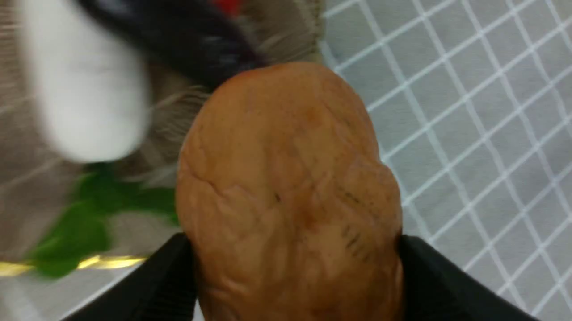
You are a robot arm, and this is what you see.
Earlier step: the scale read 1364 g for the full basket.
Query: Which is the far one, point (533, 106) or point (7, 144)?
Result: point (533, 106)
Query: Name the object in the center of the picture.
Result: A brown, lumpy potato-like item
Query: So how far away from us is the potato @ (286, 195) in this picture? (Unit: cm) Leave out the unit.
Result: 9.3
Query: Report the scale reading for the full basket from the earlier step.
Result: 1364 g
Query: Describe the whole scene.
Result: A brown, lumpy item resembling a potato fills the middle of the view, close to the camera, with dark gripper fingers on either side at the bottom. Behind it on the left are blurry items, including a white rounded one, a dark elongated one and something green and leafy. The surface on the right is grey with a grid of pale diagonal lines.
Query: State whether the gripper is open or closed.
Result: Partly open, around an object
